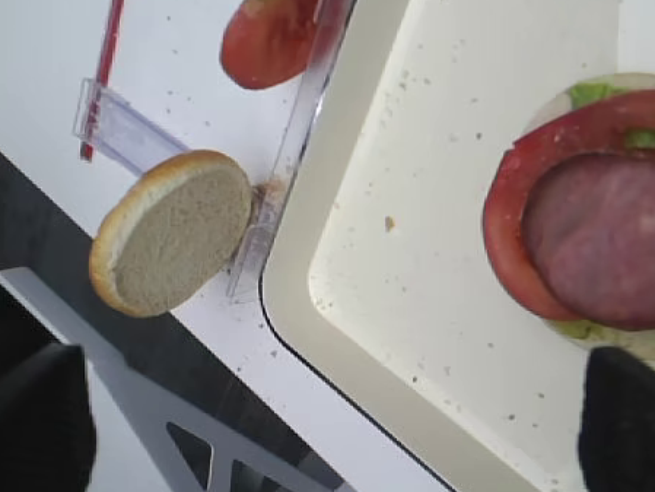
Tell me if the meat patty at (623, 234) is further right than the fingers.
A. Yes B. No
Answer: A
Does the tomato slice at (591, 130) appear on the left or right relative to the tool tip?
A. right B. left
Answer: A
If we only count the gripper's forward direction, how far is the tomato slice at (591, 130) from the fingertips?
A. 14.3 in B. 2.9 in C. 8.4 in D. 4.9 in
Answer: D
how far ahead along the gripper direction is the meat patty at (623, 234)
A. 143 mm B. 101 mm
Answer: B
